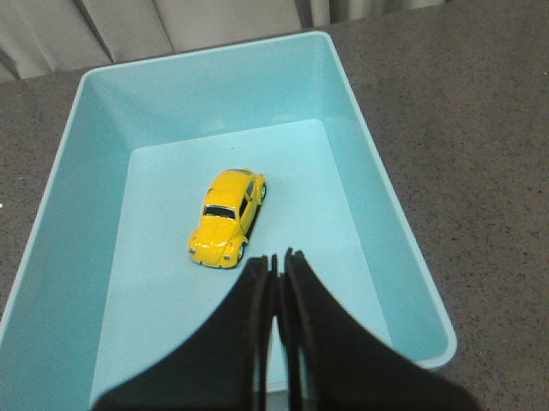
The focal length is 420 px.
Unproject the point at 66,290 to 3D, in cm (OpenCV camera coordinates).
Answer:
(-14.8, 7.4, 30.0)

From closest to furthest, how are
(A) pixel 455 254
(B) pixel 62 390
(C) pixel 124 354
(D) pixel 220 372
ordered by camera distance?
(D) pixel 220 372 → (B) pixel 62 390 → (C) pixel 124 354 → (A) pixel 455 254

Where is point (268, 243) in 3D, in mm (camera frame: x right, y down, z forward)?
(-6, 51, 373)

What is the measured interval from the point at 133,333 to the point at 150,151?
0.211 meters

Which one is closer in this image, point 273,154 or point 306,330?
point 306,330

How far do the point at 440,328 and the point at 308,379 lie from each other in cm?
16.4

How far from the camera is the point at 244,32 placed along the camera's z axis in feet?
1.997

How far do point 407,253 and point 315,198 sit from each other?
0.162 meters

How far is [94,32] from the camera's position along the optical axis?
0.582 m

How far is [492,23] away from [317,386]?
636 mm

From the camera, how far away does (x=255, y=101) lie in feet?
1.475

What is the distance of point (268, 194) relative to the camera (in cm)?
41.1

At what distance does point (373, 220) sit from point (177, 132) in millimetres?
254

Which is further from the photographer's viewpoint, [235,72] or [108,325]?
[235,72]

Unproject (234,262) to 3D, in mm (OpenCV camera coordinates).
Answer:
(-34, 63, 349)

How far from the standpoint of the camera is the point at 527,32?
548 mm

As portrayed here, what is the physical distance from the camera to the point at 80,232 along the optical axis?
1.095ft

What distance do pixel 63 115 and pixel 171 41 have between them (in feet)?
0.594

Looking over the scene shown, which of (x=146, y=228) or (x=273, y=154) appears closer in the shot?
(x=146, y=228)

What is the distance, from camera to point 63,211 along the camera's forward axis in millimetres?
315

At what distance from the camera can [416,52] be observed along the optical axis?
547mm

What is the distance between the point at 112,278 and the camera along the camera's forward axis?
0.366 metres

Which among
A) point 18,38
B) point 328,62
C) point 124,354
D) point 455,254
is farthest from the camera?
point 18,38
